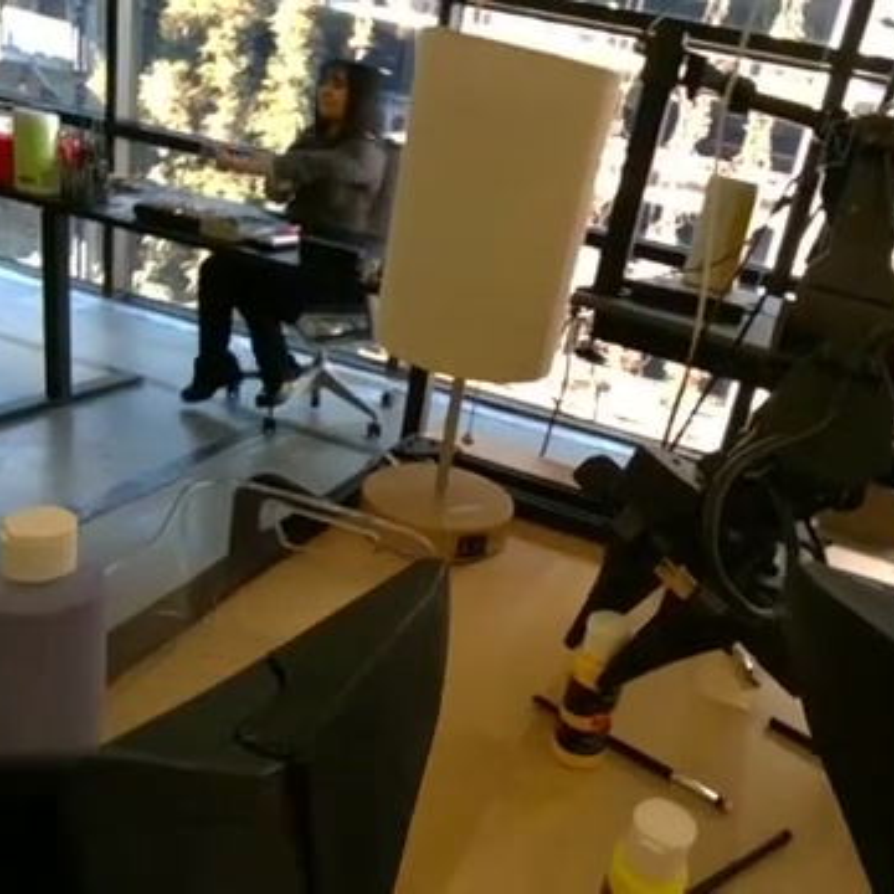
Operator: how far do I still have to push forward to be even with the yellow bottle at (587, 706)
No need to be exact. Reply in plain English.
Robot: For the fingertips to be even with the yellow bottle at (587, 706), the arm must advance 12 inches.
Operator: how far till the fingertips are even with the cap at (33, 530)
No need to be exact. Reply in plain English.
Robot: In the gripper's forward direction, the gap from the tips to the cap at (33, 530) measures 8 inches.
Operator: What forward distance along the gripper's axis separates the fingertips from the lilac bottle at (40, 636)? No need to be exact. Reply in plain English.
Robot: The gripper's remaining advance to be level with the lilac bottle at (40, 636) is 7 inches.
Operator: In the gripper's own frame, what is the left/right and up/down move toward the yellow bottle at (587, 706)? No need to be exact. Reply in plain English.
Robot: The sideways and vertical offset from the gripper's axis to the yellow bottle at (587, 706) is 1 inch right and 10 inches down.
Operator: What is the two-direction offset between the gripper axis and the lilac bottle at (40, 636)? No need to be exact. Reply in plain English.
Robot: Lining up the fingers on the lilac bottle at (40, 636) means moving them 8 inches left and 5 inches down.
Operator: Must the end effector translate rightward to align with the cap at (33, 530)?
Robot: no
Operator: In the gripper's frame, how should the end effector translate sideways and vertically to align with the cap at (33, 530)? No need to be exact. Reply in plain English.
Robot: Aligning the claw with the cap at (33, 530) in the gripper's own frame takes 8 inches left and 3 inches down.
